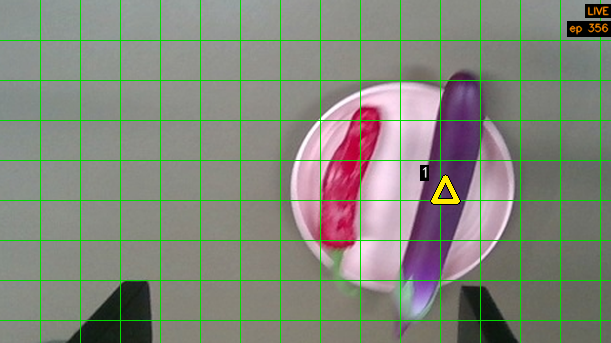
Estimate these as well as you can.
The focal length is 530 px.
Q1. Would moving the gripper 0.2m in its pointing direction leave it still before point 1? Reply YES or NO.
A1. YES

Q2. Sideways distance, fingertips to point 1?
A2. 0.098m to the right

